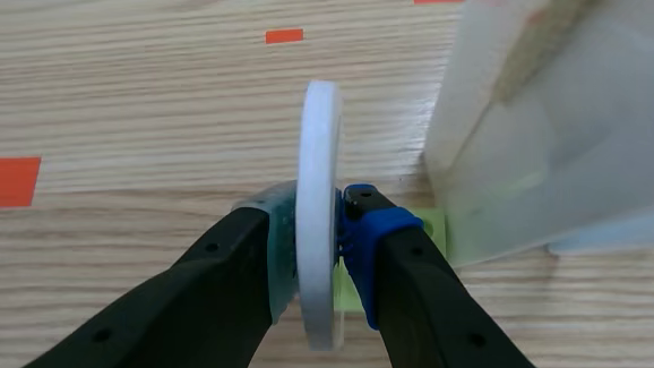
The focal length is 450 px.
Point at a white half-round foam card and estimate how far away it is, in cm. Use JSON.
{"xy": [315, 216], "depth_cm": 8.4}
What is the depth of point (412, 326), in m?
0.08
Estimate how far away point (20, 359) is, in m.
0.16
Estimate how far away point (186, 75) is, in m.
0.18
